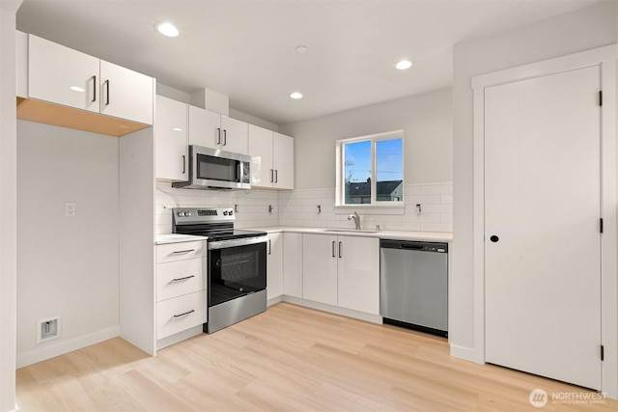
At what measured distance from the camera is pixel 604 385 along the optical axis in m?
1.84

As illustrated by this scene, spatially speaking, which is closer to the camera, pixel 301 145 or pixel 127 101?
pixel 127 101

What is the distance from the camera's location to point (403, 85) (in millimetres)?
3156

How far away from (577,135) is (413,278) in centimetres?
158

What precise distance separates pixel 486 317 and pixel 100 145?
11.2 feet

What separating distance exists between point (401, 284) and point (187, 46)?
273 cm

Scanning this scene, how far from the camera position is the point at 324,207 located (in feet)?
13.5

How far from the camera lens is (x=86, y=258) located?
2537mm

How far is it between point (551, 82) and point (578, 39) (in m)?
0.28

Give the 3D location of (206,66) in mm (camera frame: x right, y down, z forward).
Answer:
(-922, -1255, 2713)

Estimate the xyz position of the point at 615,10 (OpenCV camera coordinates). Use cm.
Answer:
(185, -118, 183)

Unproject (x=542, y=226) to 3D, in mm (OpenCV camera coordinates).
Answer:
(1557, 135, 2021)

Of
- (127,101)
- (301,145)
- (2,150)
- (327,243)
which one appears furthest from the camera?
(301,145)

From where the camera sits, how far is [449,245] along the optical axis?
8.48ft

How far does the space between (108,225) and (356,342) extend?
2.40 metres

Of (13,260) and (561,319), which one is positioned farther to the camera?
(561,319)

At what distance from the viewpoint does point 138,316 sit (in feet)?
8.18

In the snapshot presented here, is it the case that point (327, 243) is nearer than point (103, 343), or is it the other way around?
point (103, 343)

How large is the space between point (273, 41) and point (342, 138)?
1.90 m

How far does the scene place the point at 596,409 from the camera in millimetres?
1729

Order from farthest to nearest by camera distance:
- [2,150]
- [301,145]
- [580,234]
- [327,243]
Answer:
1. [301,145]
2. [327,243]
3. [580,234]
4. [2,150]

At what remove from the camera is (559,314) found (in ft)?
6.46

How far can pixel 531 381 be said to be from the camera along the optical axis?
6.57 ft
